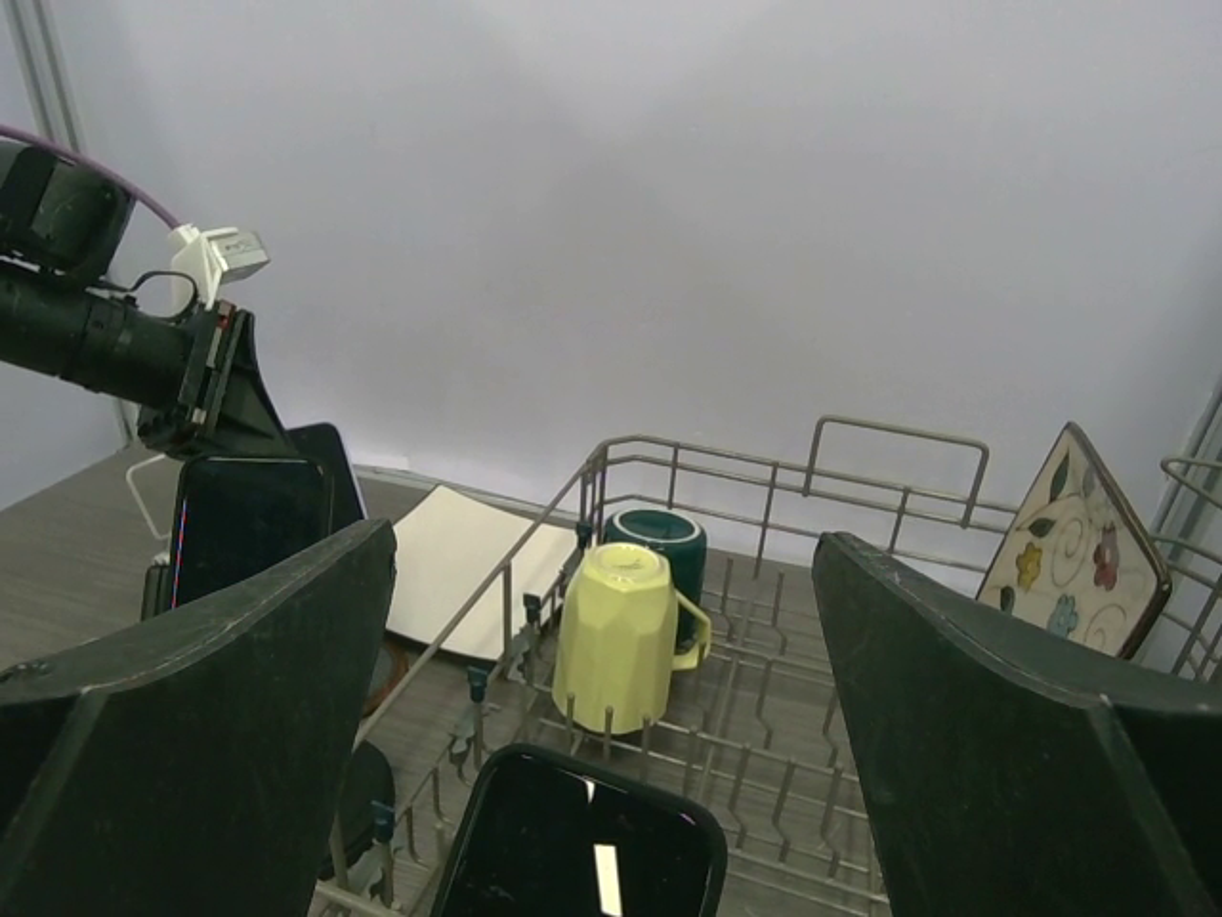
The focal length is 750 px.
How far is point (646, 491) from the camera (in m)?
0.849
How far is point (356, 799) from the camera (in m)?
0.481
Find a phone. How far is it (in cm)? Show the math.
Pixel: (562, 835)
Opposite edges: (459, 831), (720, 831)
Size in pixels = 720 - 459 = 261 px
Real size ≈ 7.5 cm
Depth = focal length · real size / size in pixels = 750 · 7.5 / 261 = 21.6 cm
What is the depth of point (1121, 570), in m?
0.393
